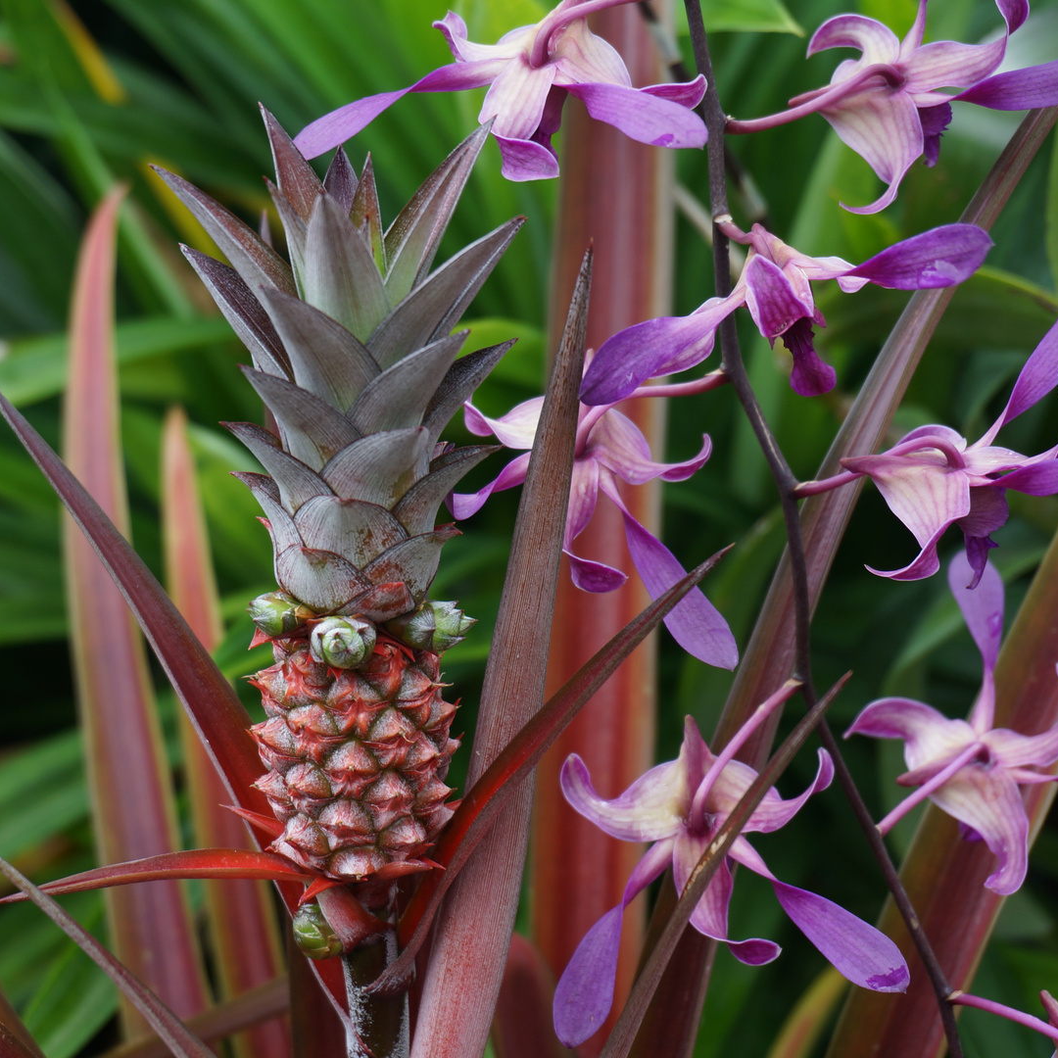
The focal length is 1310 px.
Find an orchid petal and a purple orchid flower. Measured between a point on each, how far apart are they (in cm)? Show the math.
Orchid petal: at (382, 101), depth: about 25.4 cm
Purple orchid flower: at (779, 308), depth: about 23.5 cm
Difference across the image: about 8.3 cm
Depth difference = 25.4 - 23.5 = 1.9 cm
Straight-line distance = sqrt(difference across the image^2 + depth difference^2) = sqrt(8.3^2 + 1.9^2) = 8.5 cm
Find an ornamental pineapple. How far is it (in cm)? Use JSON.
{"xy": [354, 492], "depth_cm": 26.0}
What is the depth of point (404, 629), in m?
0.267
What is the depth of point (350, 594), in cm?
26.0
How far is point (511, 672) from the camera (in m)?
0.274
